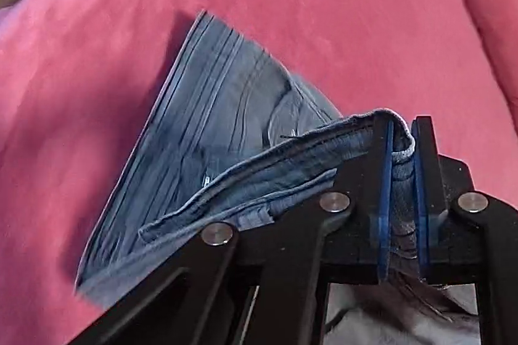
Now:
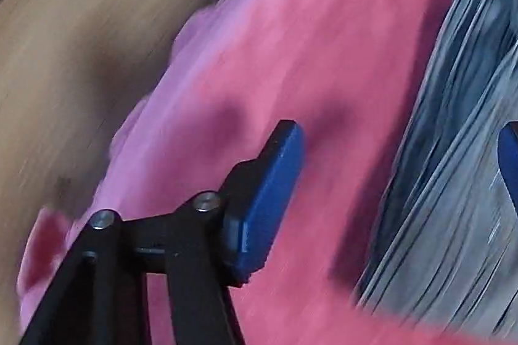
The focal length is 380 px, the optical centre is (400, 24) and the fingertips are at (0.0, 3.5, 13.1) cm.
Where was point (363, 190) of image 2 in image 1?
[87, 186]
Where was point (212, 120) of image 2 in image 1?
out of view
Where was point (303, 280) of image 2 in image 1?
[39, 257]
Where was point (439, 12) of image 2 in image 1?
[178, 39]
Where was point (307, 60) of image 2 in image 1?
[53, 64]
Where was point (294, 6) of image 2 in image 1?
[51, 16]
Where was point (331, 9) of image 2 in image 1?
[79, 23]
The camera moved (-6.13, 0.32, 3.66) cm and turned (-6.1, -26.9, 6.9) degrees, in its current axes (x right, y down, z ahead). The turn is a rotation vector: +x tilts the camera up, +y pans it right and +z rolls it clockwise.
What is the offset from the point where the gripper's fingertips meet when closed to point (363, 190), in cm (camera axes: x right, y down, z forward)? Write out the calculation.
In image 1: (87, 186)
Lens distortion: too large to triangulate
Estimated depth ≈ 18.1 cm
Right of the camera ≈ -1.9 cm
Down from the camera ≈ 8.5 cm
From the fingertips = (right, down, depth) - fingertips = (-1.9, 8.5, 18.1) - (0.0, 3.5, 13.1) = (-1.9, 5.0, 5.0) cm
Between the fingers? no
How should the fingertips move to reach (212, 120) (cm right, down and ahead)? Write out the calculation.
In image 1: out of view, so can't triangulate
Estimated depth ≈ 15.5 cm
Right of the camera ≈ -8.6 cm
Down from the camera ≈ 4.4 cm
From the fingertips = (right, down, depth) - fingertips = (-8.6, 4.4, 15.5) - (0.0, 3.5, 13.1) = (-8.6, 0.9, 2.4) cm
Between the fingers? no
